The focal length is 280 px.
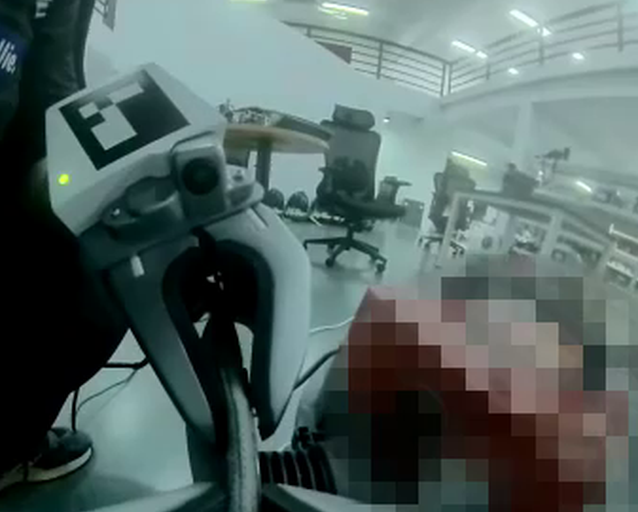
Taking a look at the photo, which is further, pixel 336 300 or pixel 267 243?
pixel 336 300

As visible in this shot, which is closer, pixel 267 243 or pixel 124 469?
pixel 267 243

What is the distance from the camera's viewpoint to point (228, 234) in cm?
14.9

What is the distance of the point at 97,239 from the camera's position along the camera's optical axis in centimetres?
12.3

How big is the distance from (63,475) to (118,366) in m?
0.357

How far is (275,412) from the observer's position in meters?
0.110

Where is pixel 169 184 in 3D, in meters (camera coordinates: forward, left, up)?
(0.134, 0.072, 0.039)

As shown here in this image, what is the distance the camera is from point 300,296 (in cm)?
14.2

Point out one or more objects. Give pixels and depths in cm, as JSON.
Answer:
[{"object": "office chair", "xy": [354, 165], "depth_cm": 240.2}]

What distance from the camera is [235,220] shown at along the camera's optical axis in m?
0.154

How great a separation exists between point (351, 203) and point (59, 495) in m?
2.033

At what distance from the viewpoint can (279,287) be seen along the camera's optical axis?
140 millimetres

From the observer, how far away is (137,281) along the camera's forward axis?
0.406 feet

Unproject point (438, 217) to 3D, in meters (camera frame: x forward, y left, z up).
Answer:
(4.199, -1.685, 0.586)

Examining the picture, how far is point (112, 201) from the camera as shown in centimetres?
12.5

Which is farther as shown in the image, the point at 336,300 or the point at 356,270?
the point at 356,270

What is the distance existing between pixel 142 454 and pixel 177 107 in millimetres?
655

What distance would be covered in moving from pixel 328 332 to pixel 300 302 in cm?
97.4
